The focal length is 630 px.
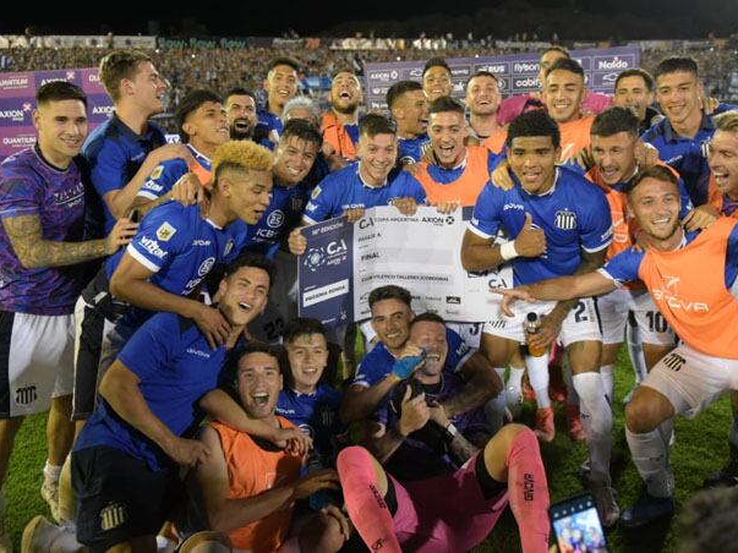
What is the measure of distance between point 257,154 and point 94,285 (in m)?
1.39

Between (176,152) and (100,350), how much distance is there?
4.78 feet

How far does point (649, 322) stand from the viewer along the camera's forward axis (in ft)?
15.3

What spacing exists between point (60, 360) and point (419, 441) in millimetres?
2505

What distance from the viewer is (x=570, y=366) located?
4422 mm

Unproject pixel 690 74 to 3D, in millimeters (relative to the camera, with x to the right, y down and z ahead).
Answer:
(2548, -1603, 4903)

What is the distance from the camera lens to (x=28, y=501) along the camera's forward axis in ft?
14.6

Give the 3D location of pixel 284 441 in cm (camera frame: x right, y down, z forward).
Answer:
(-46, 90, 345)

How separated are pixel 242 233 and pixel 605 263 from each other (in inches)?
99.8

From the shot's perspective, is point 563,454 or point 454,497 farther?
point 563,454

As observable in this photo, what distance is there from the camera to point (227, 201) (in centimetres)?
386

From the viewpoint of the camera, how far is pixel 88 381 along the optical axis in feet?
13.6

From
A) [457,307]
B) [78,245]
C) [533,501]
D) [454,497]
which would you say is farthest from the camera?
[457,307]

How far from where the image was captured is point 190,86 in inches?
1235

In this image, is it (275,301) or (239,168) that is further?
(275,301)

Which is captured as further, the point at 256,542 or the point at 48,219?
the point at 48,219

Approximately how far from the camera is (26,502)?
4.43 m

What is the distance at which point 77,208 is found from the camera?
441 centimetres

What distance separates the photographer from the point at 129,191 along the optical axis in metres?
4.49

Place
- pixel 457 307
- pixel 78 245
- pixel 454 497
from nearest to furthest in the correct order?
pixel 454 497, pixel 78 245, pixel 457 307

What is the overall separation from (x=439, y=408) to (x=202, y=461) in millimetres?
1424

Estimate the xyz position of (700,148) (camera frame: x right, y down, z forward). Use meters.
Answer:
(2.57, -0.99, 4.79)

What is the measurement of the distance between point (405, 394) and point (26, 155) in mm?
2907
